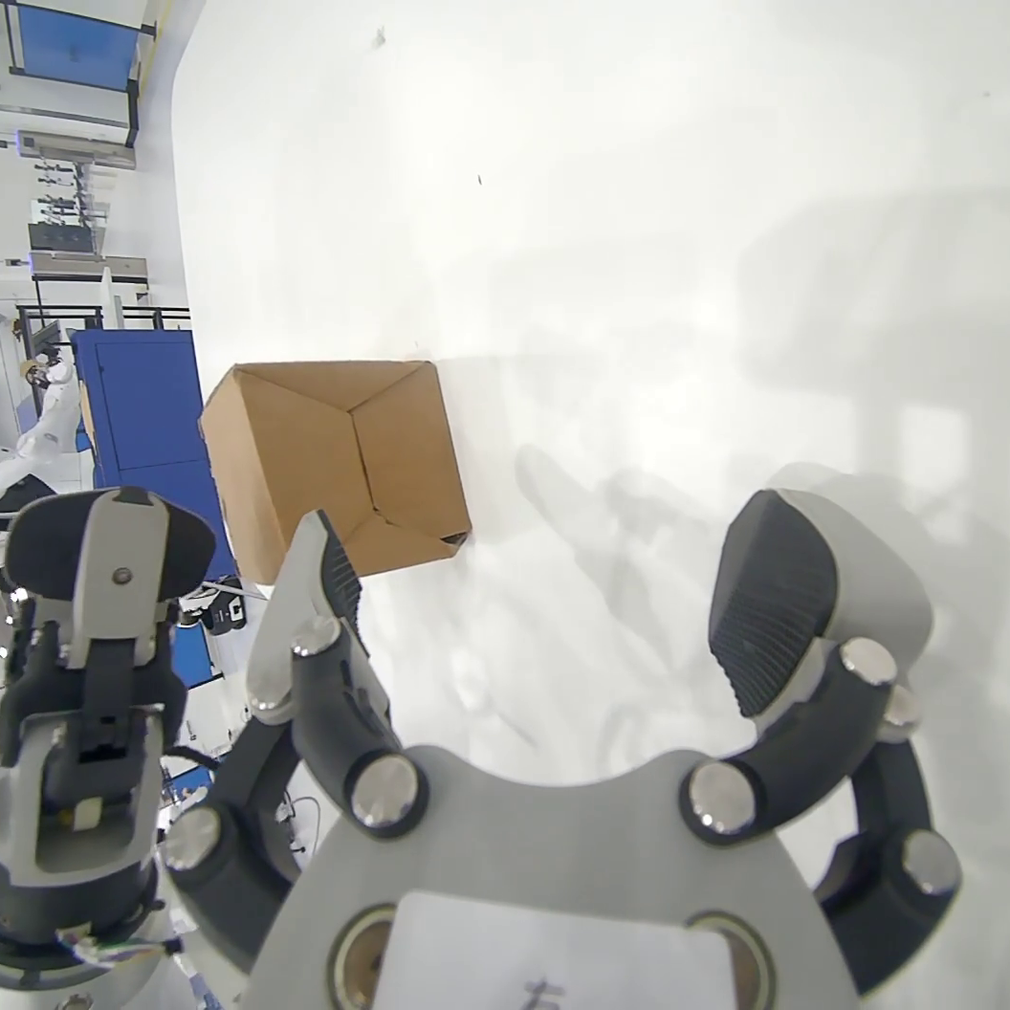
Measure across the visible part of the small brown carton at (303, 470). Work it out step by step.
Actual size ≈ 9.8 cm
Opposite edges: (217, 489), (451, 438)
Apparent size = sqrt((451 - 217)^2 + (489 - 438)^2) = 239 px
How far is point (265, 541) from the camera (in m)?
0.163
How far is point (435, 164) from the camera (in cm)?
18.6
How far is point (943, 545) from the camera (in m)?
0.095
